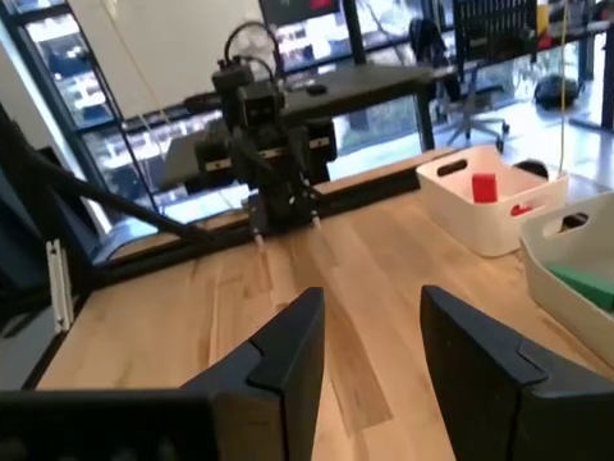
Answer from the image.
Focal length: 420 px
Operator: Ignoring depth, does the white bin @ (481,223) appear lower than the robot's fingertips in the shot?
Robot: no
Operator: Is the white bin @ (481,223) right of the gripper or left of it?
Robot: right
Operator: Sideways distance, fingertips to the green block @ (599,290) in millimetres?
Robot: right: 246 mm
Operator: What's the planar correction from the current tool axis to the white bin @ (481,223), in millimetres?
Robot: right: 167 mm; down: 117 mm
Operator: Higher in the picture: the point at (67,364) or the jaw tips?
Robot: the jaw tips
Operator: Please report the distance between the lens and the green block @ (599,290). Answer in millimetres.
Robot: 405 mm
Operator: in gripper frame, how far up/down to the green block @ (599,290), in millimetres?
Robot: down: 141 mm
